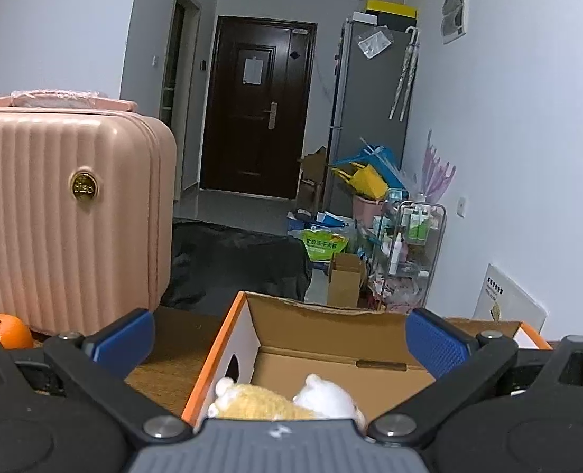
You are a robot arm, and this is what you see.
**distance from camera to the pink ribbed suitcase at pixel [40, 227]?**
around 0.31 m

**Need the camera-distance difference: the point at [418, 303] minus the point at [513, 250].**
around 0.81 m

**Which of the point at [303, 185] and the point at [40, 98] is at the front, depth-wise?**
the point at [40, 98]

